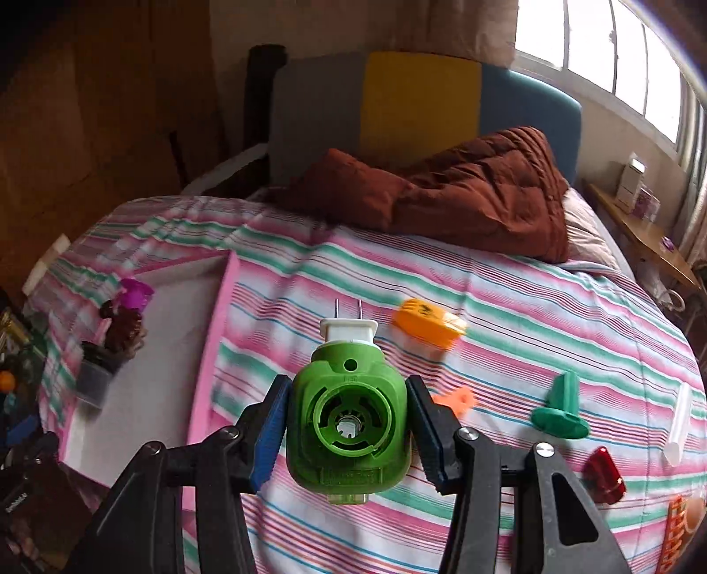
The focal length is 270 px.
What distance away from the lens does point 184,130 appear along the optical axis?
3.011 ft

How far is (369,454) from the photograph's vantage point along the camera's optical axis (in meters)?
0.09

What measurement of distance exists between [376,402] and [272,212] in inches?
16.68

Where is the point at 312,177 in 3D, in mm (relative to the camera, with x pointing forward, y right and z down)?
(363, -52, -191)

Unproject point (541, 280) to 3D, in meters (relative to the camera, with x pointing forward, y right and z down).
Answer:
(0.326, 0.287, -0.041)

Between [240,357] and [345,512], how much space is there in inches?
6.82

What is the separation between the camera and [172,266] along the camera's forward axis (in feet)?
1.06

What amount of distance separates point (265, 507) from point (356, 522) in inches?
2.69

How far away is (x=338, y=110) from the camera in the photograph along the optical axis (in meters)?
0.75

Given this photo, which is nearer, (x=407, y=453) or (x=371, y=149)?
(x=407, y=453)

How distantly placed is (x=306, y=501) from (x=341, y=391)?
135 mm

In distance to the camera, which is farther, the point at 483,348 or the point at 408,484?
the point at 483,348

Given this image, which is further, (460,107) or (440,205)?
(460,107)

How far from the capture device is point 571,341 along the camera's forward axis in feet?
0.84

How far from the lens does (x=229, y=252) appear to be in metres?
0.32

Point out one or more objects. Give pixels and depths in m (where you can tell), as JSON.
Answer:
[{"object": "brown quilt", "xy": [464, 194], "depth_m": 0.343}, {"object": "white tube", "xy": [678, 424]}, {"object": "tray", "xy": [155, 353], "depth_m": 0.250}, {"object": "orange box", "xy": [429, 327], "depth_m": 0.251}]

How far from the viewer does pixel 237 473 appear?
0.06m

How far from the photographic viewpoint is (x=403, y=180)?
381mm
